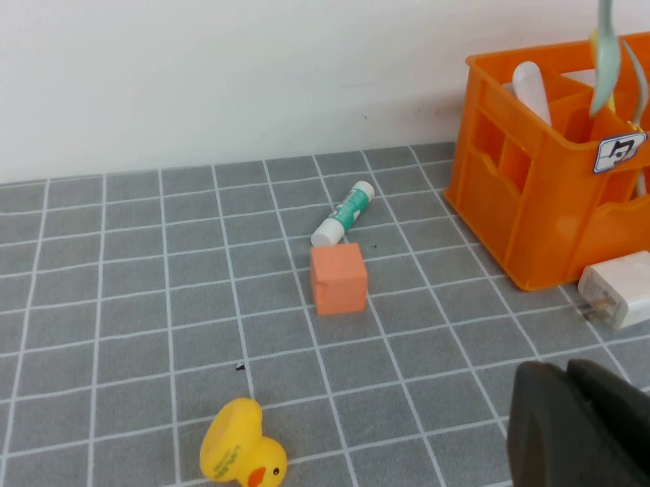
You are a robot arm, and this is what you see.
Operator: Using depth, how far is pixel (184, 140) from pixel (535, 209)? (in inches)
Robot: 13.6 in
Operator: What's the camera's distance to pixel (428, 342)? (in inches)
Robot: 17.8 in
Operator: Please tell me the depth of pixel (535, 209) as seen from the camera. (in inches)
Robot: 17.4 in
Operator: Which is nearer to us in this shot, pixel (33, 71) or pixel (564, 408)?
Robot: Pixel (564, 408)
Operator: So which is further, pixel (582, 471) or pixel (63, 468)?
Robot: Pixel (63, 468)
